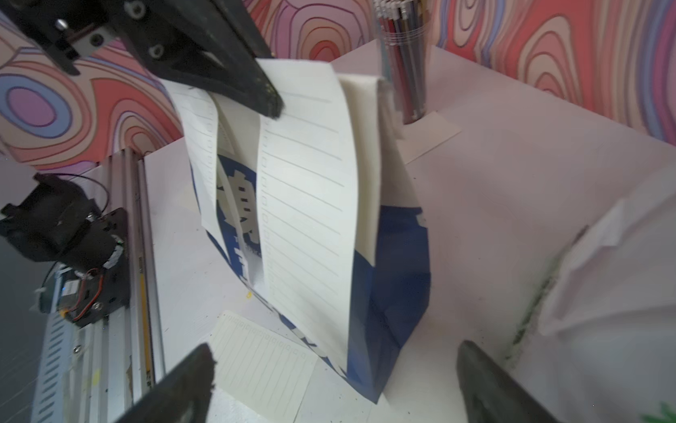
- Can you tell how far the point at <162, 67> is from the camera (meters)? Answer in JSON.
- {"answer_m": 0.136}
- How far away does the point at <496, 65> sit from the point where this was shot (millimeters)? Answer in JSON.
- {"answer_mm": 554}
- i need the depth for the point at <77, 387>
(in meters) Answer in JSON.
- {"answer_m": 0.336}
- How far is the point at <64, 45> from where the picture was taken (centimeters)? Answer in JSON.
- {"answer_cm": 12.3}
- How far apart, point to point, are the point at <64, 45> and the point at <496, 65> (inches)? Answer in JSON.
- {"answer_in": 26.1}
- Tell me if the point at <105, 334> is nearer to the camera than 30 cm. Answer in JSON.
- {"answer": false}
